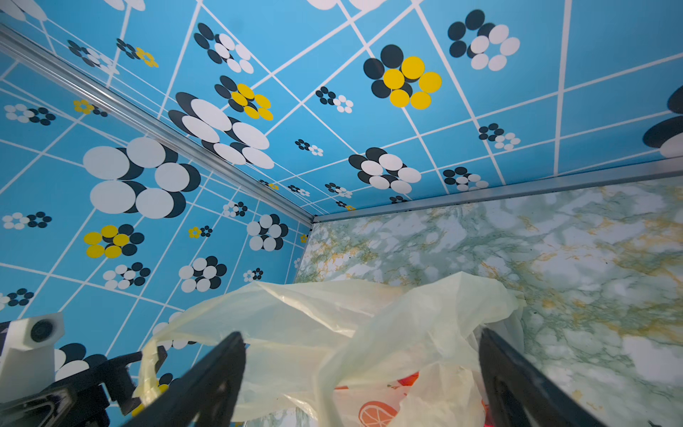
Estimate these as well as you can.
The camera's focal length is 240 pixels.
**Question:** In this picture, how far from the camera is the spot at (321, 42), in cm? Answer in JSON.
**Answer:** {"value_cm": 34.8}

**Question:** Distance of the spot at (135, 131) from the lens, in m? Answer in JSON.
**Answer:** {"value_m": 0.629}

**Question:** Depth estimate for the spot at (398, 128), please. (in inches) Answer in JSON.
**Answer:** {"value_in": 17.7}

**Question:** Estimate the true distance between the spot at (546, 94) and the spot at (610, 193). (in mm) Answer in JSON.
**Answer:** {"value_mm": 177}

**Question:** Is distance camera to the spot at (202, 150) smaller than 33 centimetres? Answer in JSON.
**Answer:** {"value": false}

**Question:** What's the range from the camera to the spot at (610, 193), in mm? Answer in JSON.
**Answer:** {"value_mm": 355}

